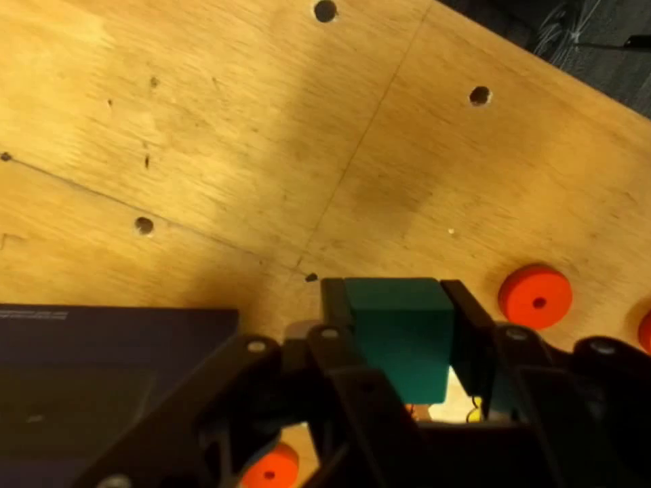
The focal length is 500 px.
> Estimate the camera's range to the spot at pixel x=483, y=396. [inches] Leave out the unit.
5.5
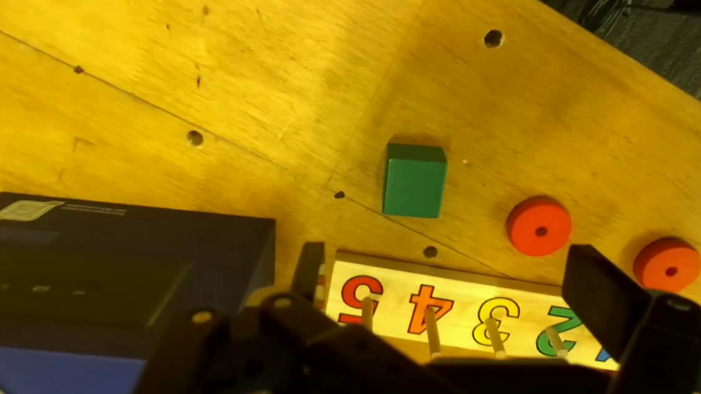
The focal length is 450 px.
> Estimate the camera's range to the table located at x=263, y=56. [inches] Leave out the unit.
9.5
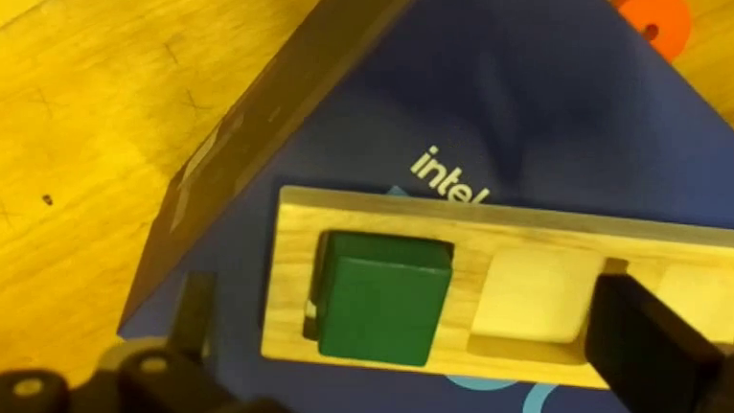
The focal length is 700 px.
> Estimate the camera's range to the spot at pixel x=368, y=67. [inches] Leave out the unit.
7.5
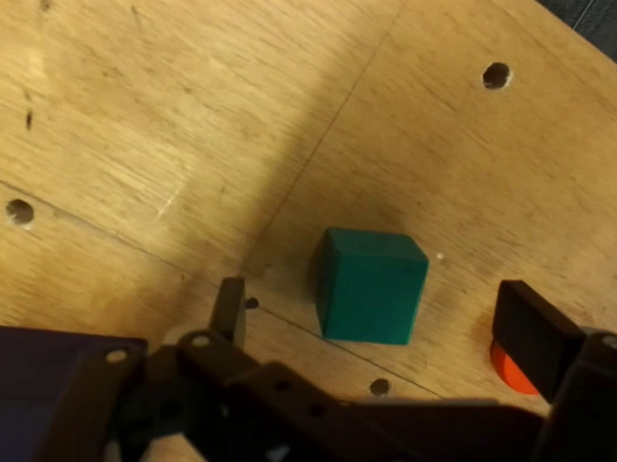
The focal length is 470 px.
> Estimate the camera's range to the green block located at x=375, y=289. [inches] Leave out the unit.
6.3
